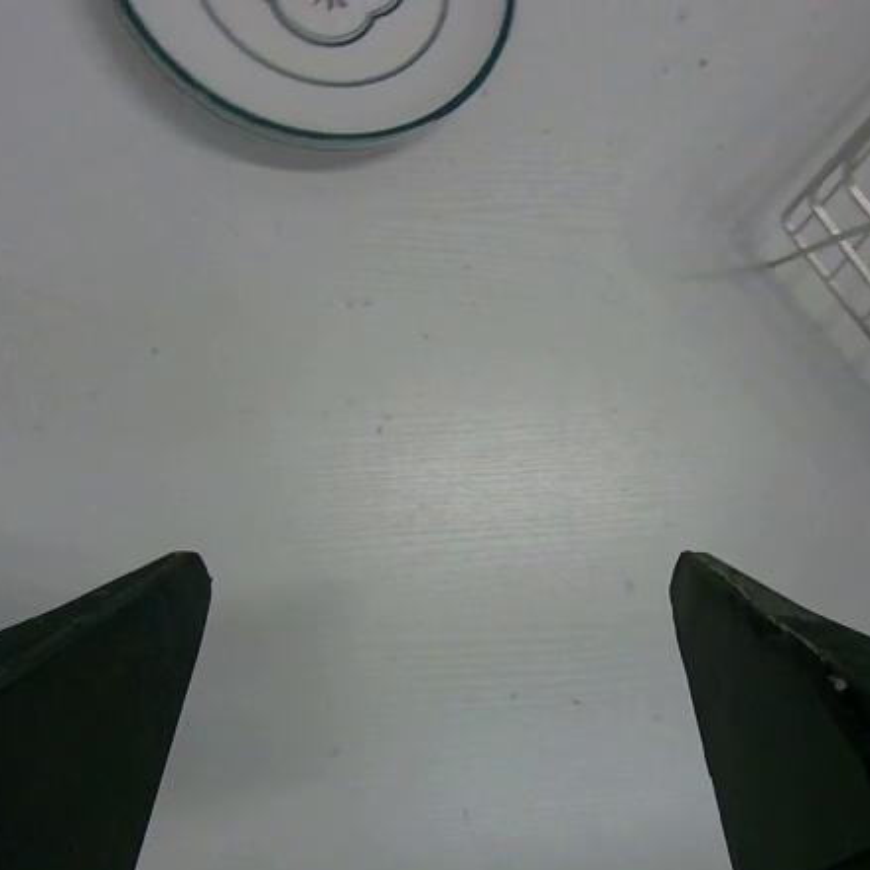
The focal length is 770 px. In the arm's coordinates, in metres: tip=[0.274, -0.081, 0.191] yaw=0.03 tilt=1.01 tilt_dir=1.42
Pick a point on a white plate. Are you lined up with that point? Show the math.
White plate: at (330, 73)
Going straight down, the gripper lands at: (331, 567)
Offset right in the image ≈ -0.006 m
Offset up in the image ≈ 0.211 m
Image right, in the arm's axes = (cos(yaw), sin(yaw)) = (cos(0.03), sin(0.03)) = (1.000, 0.030)
Image up, in the arm's axes = (-sin(yaw), cos(yaw)) = (-0.030, 1.000)
Move = offset right × image right + offset up × image up = -0.006 × (1.000, 0.030) + 0.211 × (-0.030, 1.000) = (-0.012, 0.211) m
New position = tip + move = (0.274, -0.081) + (-0.012, 0.211) = (0.262, 0.130) m
Distance to move = √((-0.012)² + 0.211²) = 0.211 m
Lined up (within 0.02 m)? 0.211 ≥ 0.02, so no
